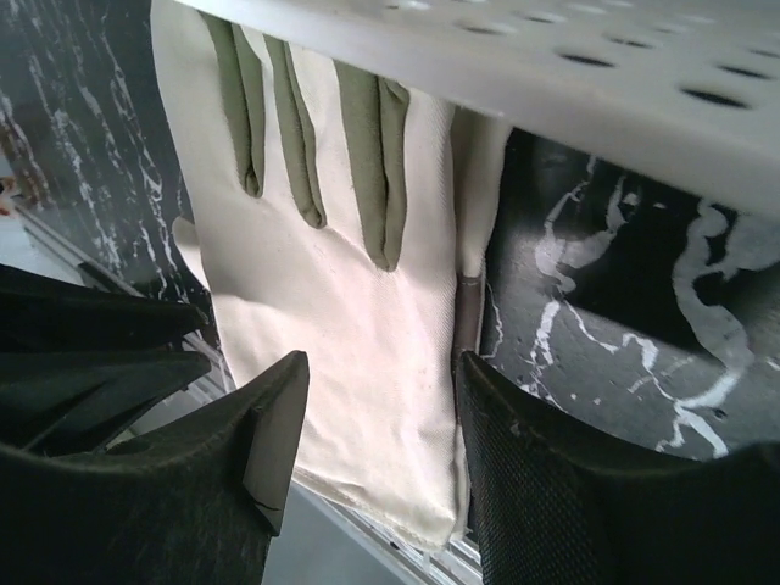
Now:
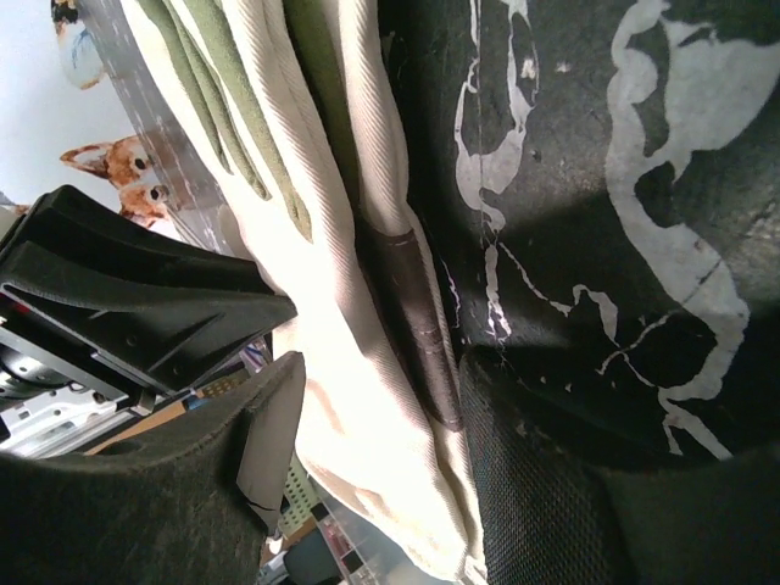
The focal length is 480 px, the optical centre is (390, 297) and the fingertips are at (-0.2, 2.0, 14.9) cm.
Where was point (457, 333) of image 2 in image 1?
[491, 361]
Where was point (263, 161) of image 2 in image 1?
[354, 199]
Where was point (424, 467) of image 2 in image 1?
[430, 456]
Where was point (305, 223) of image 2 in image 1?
[392, 254]
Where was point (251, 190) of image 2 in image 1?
[296, 216]
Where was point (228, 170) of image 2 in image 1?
[253, 192]
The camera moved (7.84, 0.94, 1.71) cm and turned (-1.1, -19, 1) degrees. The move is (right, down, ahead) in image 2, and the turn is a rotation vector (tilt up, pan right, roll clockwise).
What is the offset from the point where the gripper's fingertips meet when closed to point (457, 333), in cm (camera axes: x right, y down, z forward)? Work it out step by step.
In image 1: (491, 361)
Lens distortion: small
Without the rotation = (491, 361) rotated by (1.1, 19, -1) degrees = (678, 356)
Shift in x = 678 − 457 = 221 px
Pixels from centre = 678 − 390 = 288 px
Depth = (focal length × move right − pixels from centre × move ahead) ÷ shift = (480 × 7.84 − 288 × 1.71) ÷ 221 = (3763.2 − 492.48) ÷ 221 = 3270.72 ÷ 221 = 14.8 cm
Right of the camera = (x − centre x) × depth ÷ focal length = (457 − 390) × 14.8 ÷ 480 = 2.1 cm
Down from the camera = (y − centre y) × depth ÷ focal length = (333 − 297) × 14.8 ÷ 480 = 1.1 cm
Offset = (right, down, depth) − fingertips = (2.1, 1.1, 14.8) − (-0.2, 2.0, 14.9) = (2.3, -0.9, -0.1) cm
Between the fingers? maybe
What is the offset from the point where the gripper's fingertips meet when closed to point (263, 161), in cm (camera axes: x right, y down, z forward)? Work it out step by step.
In image 1: (354, 199)
Lens distortion: small
Without the rotation = (354, 199) rotated by (1.1, 19, -1) degrees = (514, 185)
Shift in x = 514 − 263 = 251 px
Pixels from centre = 514 − 390 = 124 px
Depth = (focal length × move right − pixels from centre × move ahead) ÷ shift = (480 × 7.84 − 124 × 1.71) ÷ 251 = (3763.2 − 212.04) ÷ 251 = 3551.16 ÷ 251 = 14.1 cm
Right of the camera = (x − centre x) × depth ÷ focal length = (263 − 390) × 14.1 ÷ 480 = -3.7 cm
Down from the camera = (y − centre y) × depth ÷ focal length = (161 − 297) × 14.1 ÷ 480 = -4.0 cm
Offset = (right, down, depth) − fingertips = (-3.7, -4.0, 14.1) − (-0.2, 2.0, 14.9) = (-3.5, -6.0, -0.8) cm
Between the fingers? no
